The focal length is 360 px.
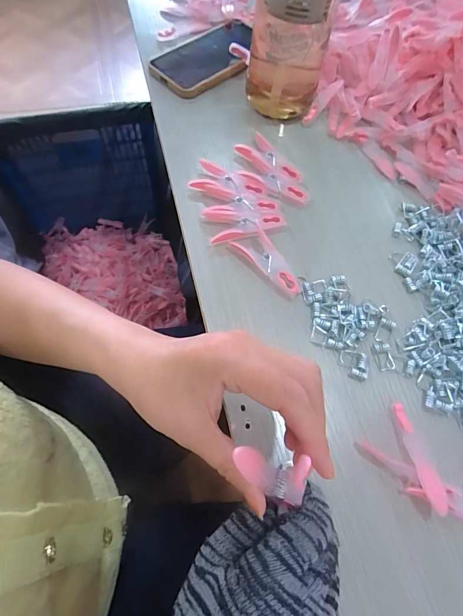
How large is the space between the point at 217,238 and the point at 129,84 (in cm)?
161.0

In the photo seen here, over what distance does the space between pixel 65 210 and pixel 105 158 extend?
0.734 feet

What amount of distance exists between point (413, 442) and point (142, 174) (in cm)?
105.8

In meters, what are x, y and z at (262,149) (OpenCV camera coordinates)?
(0.034, -0.172, 0.393)

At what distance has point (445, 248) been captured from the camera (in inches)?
13.71

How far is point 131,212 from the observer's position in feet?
3.92

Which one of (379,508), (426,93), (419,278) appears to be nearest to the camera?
(379,508)

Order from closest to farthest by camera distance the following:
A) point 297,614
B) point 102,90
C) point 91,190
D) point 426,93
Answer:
1. point 297,614
2. point 426,93
3. point 91,190
4. point 102,90

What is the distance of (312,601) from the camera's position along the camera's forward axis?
0.17 metres

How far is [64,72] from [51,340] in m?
1.72

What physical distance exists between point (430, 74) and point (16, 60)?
5.916 feet

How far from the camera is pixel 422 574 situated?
0.24 meters

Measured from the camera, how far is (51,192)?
108.3cm

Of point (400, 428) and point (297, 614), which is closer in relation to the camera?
point (297, 614)

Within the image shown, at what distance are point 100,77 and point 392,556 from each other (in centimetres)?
187.8

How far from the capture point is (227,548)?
0.20 meters

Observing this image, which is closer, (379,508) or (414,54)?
(379,508)

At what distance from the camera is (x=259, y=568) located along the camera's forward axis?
17.6 cm

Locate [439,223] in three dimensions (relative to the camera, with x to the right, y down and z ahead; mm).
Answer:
(209, -85, 361)

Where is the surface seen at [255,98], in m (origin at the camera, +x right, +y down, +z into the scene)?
(0.029, -0.254, 0.442)

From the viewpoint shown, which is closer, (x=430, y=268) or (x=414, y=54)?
(x=430, y=268)

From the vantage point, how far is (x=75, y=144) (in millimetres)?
987

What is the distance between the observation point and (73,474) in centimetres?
30.2
